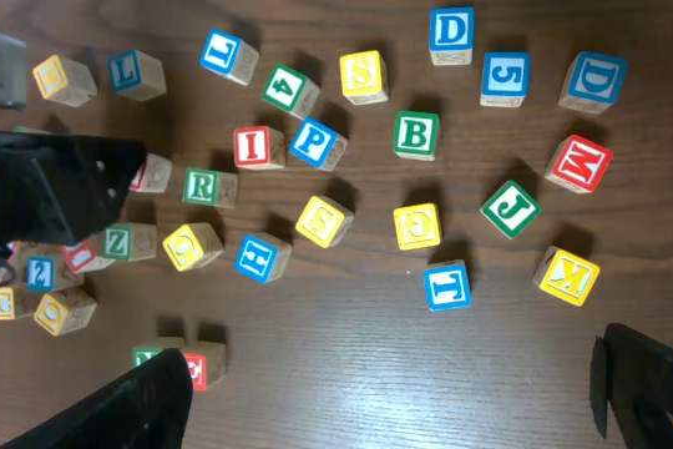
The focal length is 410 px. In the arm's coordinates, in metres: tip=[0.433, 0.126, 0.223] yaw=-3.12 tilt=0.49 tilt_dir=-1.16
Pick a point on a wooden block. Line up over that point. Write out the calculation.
Wooden block: pixel (133, 67)
Going straight down, the gripper lands at: (438, 278)
Offset right in the picture ≈ -0.252 m
Offset up in the picture ≈ 0.170 m
Picture right, in the arm's axes = (cos(yaw), sin(yaw)) = (cos(-3.12), sin(-3.12)) = (-1.000, -0.022)
Picture up, in the arm's axes = (-sin(yaw), cos(yaw)) = (0.022, -1.000)
Move = offset right · picture right + offset up · picture up = -0.252 · (-1.000, -0.022) + 0.170 · (0.022, -1.000) = (0.256, -0.164) m
New position = tip + move = (0.433, 0.126) + (0.256, -0.164) = (0.689, -0.038) m
Length of the move = √(0.256² + (-0.164)²) = 0.304 m
Lined up before the move (within 0.02 m)? 0.304 ≥ 0.02, so no
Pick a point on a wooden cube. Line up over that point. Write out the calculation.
Wooden cube: pixel (62, 75)
Going straight down, the gripper lands at: (438, 278)
Offset right in the picture ≈ -0.325 m
Offset up in the picture ≈ 0.170 m
Picture right, in the arm's axes = (cos(yaw), sin(yaw)) = (cos(-3.12), sin(-3.12)) = (-1.000, -0.022)
Picture up, in the arm's axes = (-sin(yaw), cos(yaw)) = (0.022, -1.000)
Move = offset right · picture right + offset up · picture up = -0.325 · (-1.000, -0.022) + 0.170 · (0.022, -1.000) = (0.329, -0.163) m
New position = tip + move = (0.433, 0.126) + (0.329, -0.163) = (0.762, -0.037) m
Length of the move = √(0.329² + (-0.163)²) = 0.367 m
Lined up before the move (within 0.02 m)? 0.367 ≥ 0.02, so no
